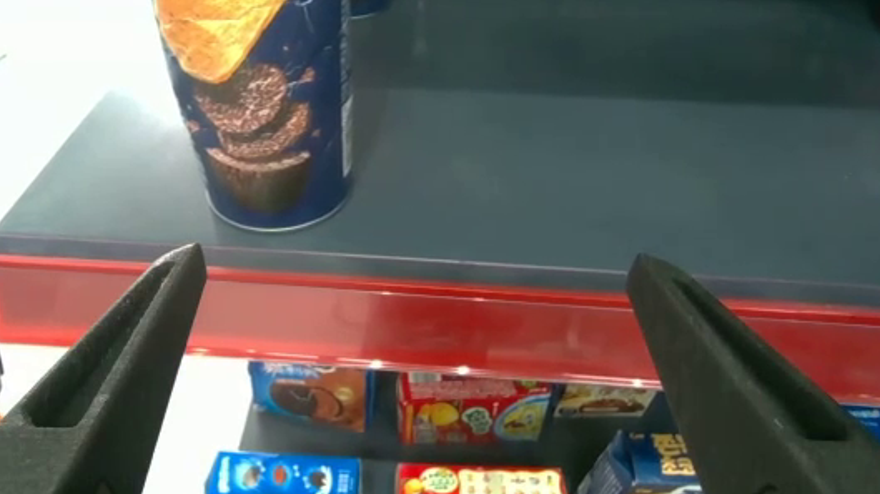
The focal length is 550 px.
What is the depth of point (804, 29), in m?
0.344
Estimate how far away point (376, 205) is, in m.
0.233
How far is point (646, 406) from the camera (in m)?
0.593
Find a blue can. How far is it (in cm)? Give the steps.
Location: (263, 102)
Endpoints: (182, 112), (346, 112)
Apparent size = 346 − 182 = 164 px
Physical size ≈ 6.0 cm
Distance = focal length × physical size ÷ apparent size = 550 × 6.0 ÷ 164 = 20.1 cm
